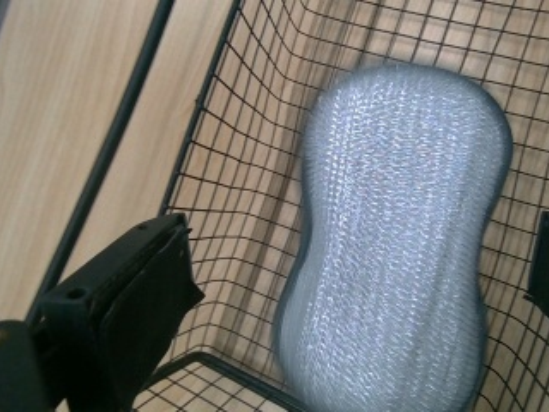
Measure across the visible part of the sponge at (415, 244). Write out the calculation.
True span ≈ 8.2 cm
Edge pixels: (302, 229), (479, 253)
Span in the image = √((479 - 302)² + (253 - 229)²) = 179 px
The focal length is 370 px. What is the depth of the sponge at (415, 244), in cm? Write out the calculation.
Distance from the camera = focal length × true span / span in the image = 370 × 8.2 / 179 = 16.9 cm
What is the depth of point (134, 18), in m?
0.251
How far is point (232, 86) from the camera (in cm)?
22.5
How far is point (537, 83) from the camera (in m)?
0.182
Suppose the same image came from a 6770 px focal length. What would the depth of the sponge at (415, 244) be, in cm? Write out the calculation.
Distance from the camera = focal length × true span / span in the image = 6770 × 8.2 / 179 = 310.1 cm
